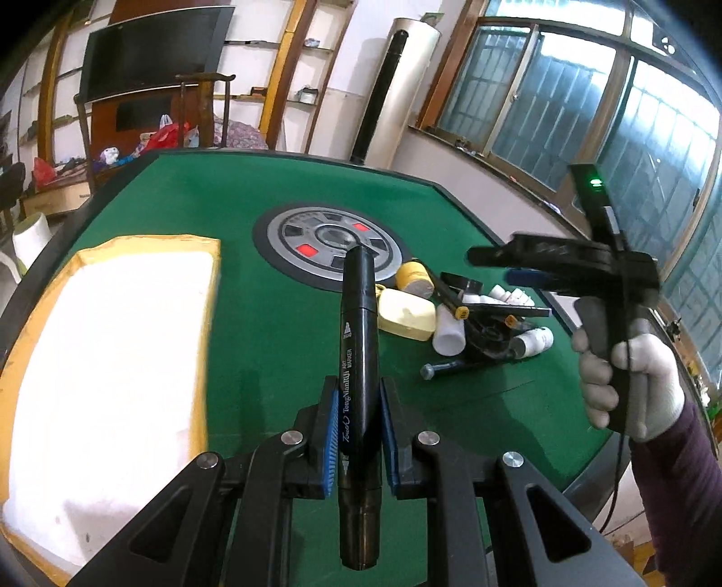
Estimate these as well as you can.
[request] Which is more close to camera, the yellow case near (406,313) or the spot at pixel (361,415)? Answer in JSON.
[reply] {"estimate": "spot at pixel (361,415)"}
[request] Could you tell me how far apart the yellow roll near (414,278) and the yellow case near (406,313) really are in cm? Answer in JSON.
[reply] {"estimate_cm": 4.7}
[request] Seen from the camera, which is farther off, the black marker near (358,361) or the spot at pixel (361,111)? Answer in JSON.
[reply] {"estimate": "spot at pixel (361,111)"}
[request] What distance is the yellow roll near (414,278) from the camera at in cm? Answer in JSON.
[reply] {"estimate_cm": 30.2}
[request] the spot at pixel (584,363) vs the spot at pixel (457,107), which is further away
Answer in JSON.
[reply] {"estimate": "spot at pixel (457,107)"}
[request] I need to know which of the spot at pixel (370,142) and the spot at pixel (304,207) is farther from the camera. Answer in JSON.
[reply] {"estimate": "spot at pixel (370,142)"}
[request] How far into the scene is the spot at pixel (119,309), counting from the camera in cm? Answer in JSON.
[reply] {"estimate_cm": 18.6}
